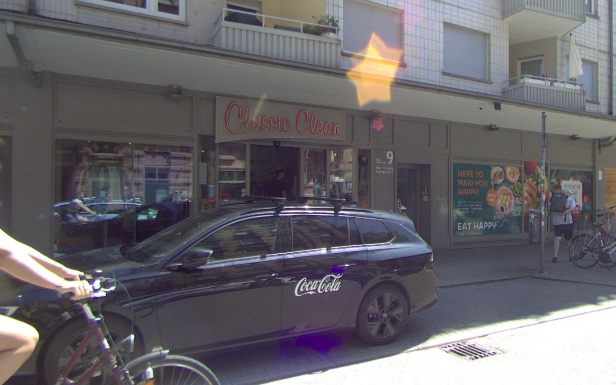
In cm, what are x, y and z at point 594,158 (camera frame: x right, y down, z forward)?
(999, -114, 1441)

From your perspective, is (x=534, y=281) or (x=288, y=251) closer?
(x=288, y=251)

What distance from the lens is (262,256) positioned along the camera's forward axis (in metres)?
4.20

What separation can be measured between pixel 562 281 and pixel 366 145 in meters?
5.17

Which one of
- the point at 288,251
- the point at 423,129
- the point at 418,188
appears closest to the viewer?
the point at 288,251

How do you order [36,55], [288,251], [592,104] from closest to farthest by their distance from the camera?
[288,251]
[36,55]
[592,104]

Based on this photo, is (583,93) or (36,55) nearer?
(36,55)

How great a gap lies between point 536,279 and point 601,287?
1.09m

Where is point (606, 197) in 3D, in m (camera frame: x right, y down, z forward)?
(10.72, 0.16, 14.76)

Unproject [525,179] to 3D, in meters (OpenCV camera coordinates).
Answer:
(6.69, -0.38, 12.92)

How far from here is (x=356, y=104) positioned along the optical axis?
1025 cm

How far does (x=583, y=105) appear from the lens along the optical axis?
12.0 metres

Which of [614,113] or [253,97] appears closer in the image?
[253,97]

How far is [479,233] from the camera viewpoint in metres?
12.1

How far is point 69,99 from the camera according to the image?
8144 millimetres

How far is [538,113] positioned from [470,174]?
2.37 metres

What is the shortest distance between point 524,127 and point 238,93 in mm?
8828

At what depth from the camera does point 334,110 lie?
33.6 ft

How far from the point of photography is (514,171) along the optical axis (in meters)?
12.8

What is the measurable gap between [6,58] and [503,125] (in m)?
11.7

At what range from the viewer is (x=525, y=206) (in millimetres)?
12952

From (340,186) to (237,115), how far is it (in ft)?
10.3

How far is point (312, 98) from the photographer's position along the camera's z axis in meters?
9.86
